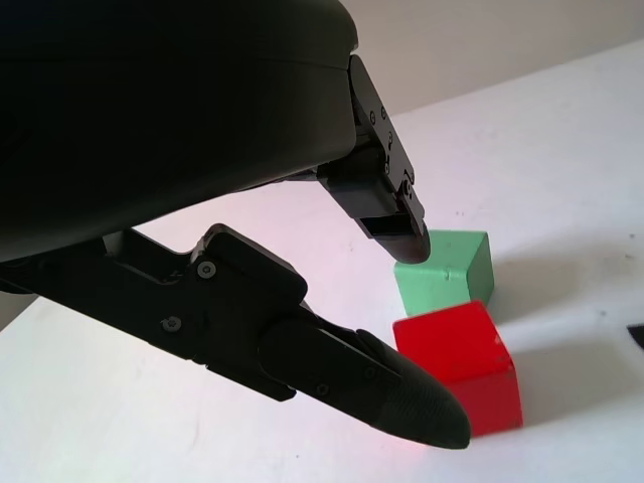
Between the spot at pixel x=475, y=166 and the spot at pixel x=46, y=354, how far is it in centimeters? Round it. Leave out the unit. 47
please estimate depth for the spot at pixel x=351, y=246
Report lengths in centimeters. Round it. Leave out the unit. 36
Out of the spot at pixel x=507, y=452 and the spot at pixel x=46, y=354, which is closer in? spot at pixel x=507, y=452
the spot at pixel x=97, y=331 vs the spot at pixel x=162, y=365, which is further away spot at pixel x=97, y=331
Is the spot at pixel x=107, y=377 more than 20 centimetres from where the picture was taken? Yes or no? yes
